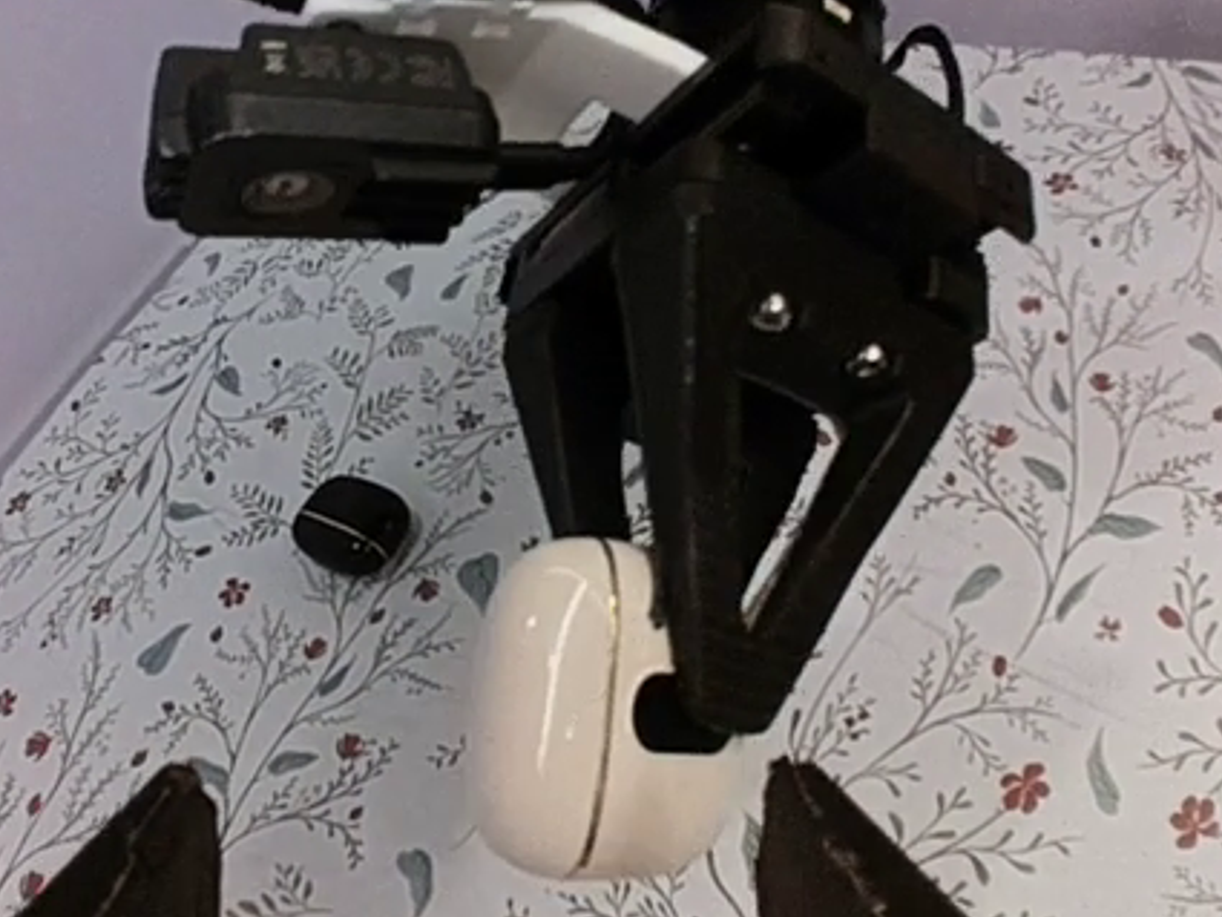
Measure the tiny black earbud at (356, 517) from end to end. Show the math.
True span ≈ 4.3 cm
Opposite edges: (330, 570), (373, 485)
Span in the image = √((373 - 330)² + (570 - 485)²) = 95 px
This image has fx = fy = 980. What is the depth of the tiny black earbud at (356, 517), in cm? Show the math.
Depth = focal length · true span / span in the image = 980 · 4.3 / 95 = 44.4 cm
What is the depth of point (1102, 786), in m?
0.259
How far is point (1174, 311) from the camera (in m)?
0.383
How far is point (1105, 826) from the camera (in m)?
0.249
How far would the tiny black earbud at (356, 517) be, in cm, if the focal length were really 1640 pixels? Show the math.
Depth = focal length · true span / span in the image = 1640 · 4.3 / 95 = 74.2 cm
